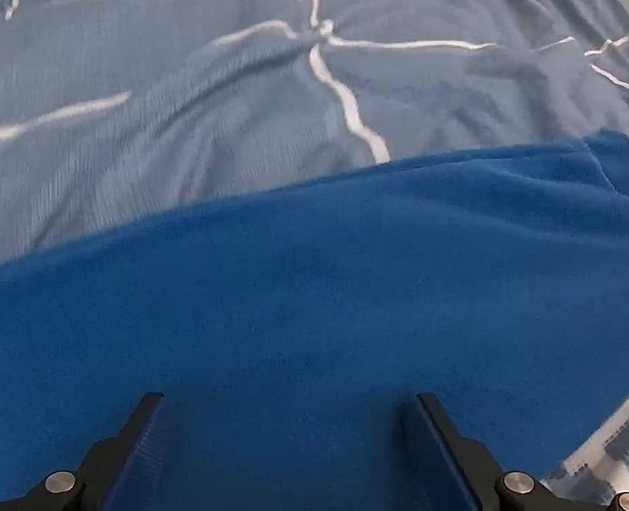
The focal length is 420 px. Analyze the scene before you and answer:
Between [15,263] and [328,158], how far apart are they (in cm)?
14.8

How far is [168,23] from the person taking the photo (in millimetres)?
262

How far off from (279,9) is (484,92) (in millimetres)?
165

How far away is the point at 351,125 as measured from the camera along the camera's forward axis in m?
0.221

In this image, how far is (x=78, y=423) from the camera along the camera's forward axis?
103 millimetres

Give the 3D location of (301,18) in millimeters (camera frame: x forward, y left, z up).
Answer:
(282, 7, 180)

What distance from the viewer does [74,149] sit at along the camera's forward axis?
0.186m

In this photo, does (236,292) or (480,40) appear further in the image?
(480,40)

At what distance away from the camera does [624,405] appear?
0.360 feet

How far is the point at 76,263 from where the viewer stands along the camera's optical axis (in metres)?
0.135

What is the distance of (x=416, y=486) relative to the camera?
9.9cm

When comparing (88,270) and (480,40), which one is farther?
(480,40)

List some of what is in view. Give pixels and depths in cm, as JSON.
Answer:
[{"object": "pants", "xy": [267, 320], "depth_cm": 12.8}]

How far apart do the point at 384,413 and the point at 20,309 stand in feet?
0.418

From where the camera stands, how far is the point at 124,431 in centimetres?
8.4

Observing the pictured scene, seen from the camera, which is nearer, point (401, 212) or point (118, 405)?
point (118, 405)

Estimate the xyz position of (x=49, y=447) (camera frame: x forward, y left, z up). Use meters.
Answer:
(0.097, 0.078, -0.055)

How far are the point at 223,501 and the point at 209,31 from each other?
0.288 metres
